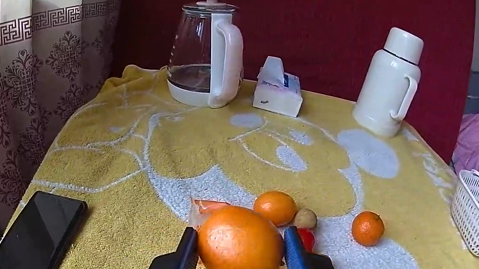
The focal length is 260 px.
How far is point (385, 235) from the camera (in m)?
0.283
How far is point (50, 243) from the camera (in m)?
0.184
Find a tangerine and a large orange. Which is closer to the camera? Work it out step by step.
Tangerine: at (275, 205), depth ≈ 25.8 cm
Large orange: at (239, 245), depth ≈ 10.3 cm
Compare the depths: 10.3 < 25.8
Closer to the camera: large orange
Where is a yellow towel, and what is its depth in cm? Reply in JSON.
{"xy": [134, 152], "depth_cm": 32.1}
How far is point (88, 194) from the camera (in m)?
0.258
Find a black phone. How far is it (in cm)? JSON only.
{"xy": [43, 222], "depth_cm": 19.8}
